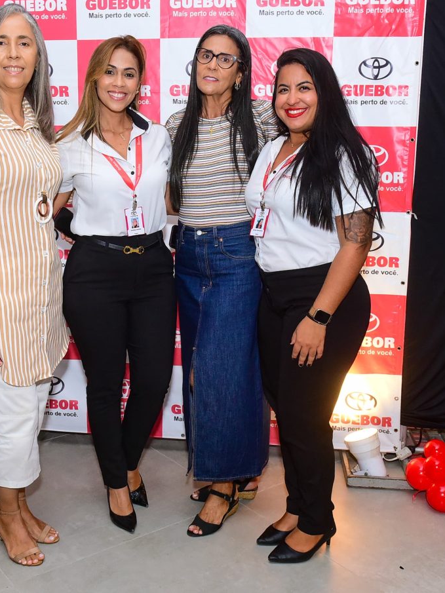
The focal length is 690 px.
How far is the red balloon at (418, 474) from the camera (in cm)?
274.0
